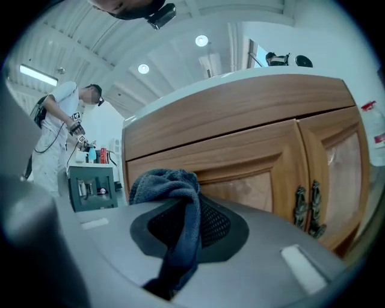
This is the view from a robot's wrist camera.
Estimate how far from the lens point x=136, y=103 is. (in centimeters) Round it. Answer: 636
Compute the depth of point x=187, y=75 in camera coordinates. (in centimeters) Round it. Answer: 508
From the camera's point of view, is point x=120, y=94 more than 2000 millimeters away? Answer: yes
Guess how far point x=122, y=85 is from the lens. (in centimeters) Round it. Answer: 429
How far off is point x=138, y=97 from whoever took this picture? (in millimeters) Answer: 5868
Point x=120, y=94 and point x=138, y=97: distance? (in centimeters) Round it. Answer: 136
